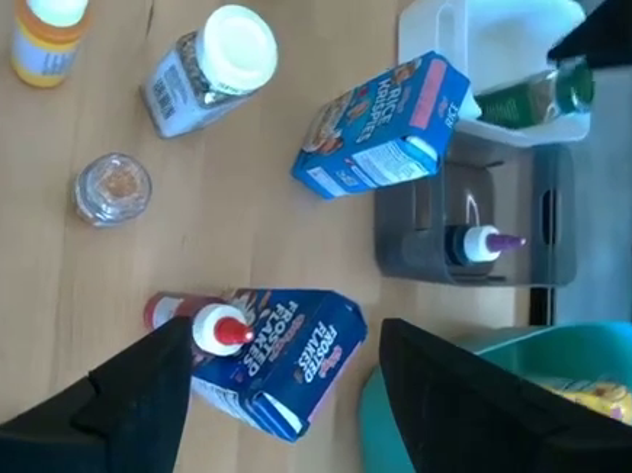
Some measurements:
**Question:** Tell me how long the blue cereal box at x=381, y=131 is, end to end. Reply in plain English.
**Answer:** The longest measurement of the blue cereal box at x=381, y=131 is around 13.3 cm.

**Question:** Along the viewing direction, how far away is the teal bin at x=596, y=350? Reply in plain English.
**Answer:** From the lens, the teal bin at x=596, y=350 is about 45.9 cm away.

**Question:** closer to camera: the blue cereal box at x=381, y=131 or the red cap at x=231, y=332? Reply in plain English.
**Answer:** Between the blue cereal box at x=381, y=131 and the red cap at x=231, y=332, the one that comes first in depth is the red cap.

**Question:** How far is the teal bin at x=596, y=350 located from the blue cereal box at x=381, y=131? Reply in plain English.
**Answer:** Between the teal bin at x=596, y=350 and the blue cereal box at x=381, y=131, the distance is 34.0 cm.

